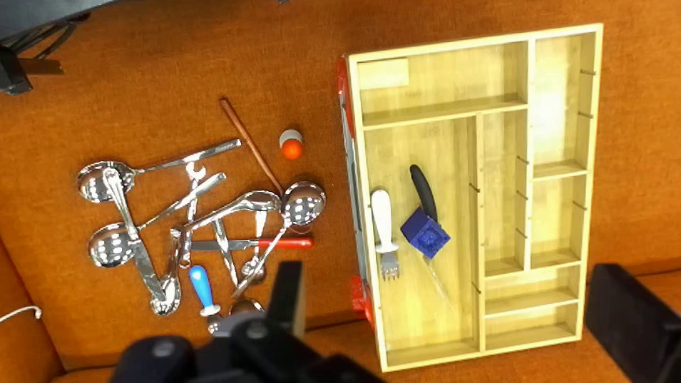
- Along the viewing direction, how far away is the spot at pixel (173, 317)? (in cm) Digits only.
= 82.2
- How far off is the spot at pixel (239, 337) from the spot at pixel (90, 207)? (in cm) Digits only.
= 71.9
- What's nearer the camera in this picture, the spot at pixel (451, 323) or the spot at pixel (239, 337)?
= spot at pixel (239, 337)
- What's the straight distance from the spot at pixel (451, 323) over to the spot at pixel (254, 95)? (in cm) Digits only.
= 41.9
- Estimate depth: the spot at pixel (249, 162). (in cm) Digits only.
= 75.4
